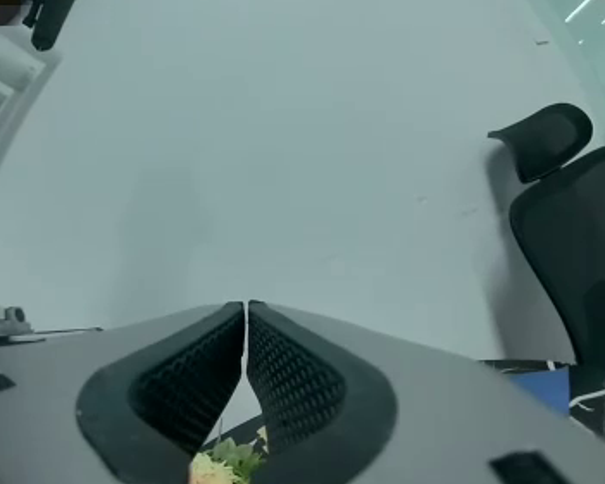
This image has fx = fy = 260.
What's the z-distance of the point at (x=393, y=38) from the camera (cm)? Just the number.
63.6
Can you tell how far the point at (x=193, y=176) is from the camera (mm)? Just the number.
648
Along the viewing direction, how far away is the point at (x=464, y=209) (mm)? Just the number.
674
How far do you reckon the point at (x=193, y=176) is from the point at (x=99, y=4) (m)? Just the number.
0.972
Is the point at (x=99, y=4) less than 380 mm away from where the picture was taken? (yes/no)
no
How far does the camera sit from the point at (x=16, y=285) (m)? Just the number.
0.654
